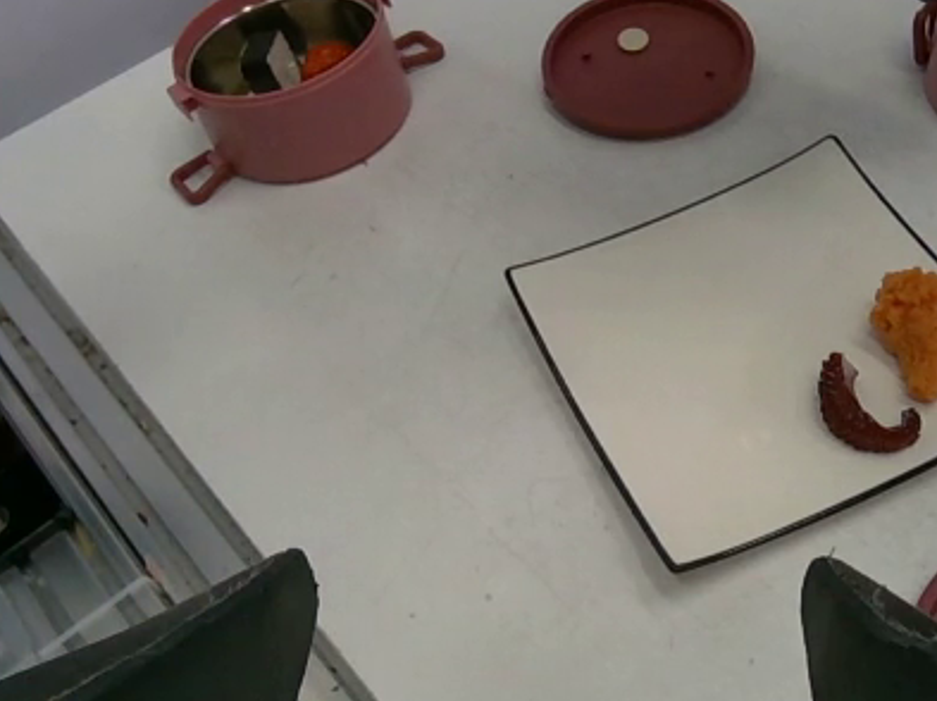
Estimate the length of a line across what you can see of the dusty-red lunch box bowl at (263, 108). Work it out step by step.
True size ≈ 19.8 cm
Edges: (175, 103), (443, 45)
Size in the image = √((443 − 175)² + (103 − 45)²) = 274 px
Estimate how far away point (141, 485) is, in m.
0.514
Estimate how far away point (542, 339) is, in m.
0.504
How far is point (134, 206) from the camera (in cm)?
63.9
